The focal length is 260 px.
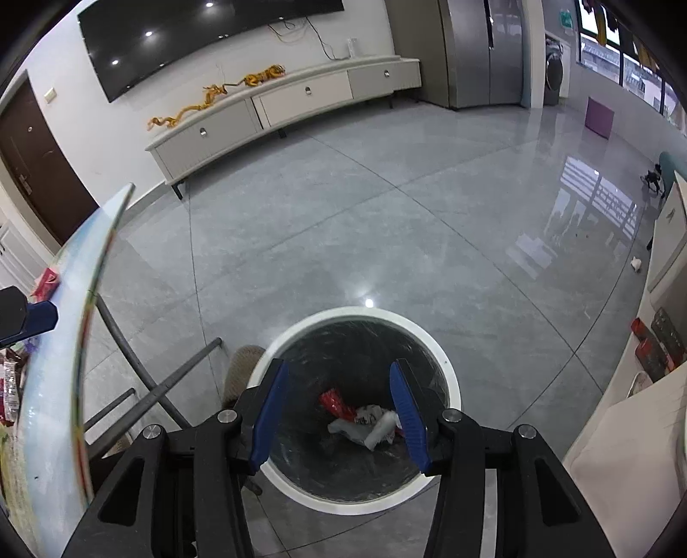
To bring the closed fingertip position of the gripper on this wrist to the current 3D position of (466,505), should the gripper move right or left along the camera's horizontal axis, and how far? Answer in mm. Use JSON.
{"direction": "right", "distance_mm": 28}

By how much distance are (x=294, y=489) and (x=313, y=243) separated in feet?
2.317

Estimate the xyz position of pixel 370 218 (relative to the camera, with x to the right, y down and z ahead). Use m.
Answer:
(0.103, -0.264, 0.838)

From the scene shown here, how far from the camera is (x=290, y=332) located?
1.121 ft

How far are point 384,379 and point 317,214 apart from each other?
2.177 feet

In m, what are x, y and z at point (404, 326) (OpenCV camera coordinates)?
(0.080, 0.034, 0.316)

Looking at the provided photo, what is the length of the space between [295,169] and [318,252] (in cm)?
60.7

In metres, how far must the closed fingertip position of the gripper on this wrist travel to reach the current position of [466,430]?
0.073

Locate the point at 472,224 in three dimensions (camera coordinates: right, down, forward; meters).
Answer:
(0.426, -0.240, 0.748)

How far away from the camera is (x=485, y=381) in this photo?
49.5cm

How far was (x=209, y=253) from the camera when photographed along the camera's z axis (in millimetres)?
914

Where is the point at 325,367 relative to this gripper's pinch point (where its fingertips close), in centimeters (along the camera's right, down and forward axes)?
(-2.3, 7.3, 28.5)

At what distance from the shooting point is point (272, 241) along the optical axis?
0.867 meters

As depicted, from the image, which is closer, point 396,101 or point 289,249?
point 289,249

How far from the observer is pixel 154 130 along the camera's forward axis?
107.3cm

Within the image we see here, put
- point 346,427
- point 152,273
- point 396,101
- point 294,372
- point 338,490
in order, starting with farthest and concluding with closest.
point 396,101 > point 152,273 > point 346,427 > point 294,372 > point 338,490

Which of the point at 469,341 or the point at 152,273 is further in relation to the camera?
the point at 152,273

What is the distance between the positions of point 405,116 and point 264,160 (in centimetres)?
92.5

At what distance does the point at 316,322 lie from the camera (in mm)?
344

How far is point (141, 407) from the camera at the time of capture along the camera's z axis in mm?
263

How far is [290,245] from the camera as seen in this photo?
2.739 feet

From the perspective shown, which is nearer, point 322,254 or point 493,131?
point 322,254

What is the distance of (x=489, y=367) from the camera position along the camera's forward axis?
510 millimetres

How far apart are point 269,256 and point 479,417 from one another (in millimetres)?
748

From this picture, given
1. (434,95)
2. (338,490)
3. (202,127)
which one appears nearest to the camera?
(338,490)

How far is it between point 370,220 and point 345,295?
0.297 m

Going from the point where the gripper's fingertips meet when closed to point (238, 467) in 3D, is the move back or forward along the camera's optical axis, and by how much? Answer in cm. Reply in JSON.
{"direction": "back", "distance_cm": 6.7}
